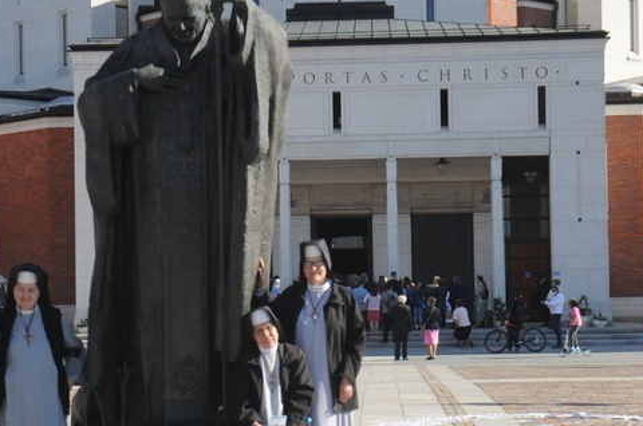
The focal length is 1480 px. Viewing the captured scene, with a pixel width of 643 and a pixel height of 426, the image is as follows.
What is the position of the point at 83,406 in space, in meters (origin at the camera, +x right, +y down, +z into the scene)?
(-1.74, 1.42, 10.75)

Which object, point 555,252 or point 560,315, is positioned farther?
point 555,252

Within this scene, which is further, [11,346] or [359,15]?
[359,15]

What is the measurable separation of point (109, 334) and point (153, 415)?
665 millimetres

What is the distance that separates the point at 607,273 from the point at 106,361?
118 ft

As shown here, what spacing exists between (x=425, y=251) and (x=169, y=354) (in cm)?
3848

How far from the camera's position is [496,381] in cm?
2661

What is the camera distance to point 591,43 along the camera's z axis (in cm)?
4544

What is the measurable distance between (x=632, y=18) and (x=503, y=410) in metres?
38.9

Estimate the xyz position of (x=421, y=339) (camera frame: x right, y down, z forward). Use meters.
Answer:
(2.79, 3.55, 41.47)

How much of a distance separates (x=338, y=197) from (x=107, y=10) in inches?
527

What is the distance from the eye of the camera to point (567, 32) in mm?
45425

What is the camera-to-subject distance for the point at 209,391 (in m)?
10.5

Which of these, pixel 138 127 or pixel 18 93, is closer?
pixel 138 127

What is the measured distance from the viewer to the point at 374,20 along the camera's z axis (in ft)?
159

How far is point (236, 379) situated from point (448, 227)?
38.9m

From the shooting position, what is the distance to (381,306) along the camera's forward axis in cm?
4146

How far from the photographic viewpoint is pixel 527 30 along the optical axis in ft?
151

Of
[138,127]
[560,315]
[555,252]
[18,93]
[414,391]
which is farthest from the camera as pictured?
[18,93]

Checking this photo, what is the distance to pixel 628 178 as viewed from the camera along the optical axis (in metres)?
48.4

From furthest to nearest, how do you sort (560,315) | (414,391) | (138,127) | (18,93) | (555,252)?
(18,93) > (555,252) > (560,315) > (414,391) > (138,127)

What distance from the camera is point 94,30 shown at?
183 feet

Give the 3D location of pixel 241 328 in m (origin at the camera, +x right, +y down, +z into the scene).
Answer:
(-0.56, 0.81, 10.33)
